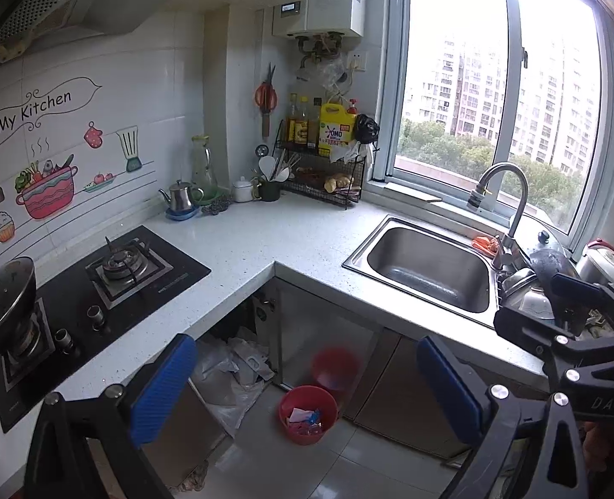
The spot at pixel (141,71) sits 22.8 inches from the camera.
The range from the camera to the gas hob at pixel (105,283) is 20.4 inches.
The offset in depth of the small red bin at pixel (308,413) relative to the L-shaped white counter at pixel (266,237) is 7.2 inches.
Relative to the camera, the steel sink at pixel (428,267) sits at a depth of 35.5 inches.
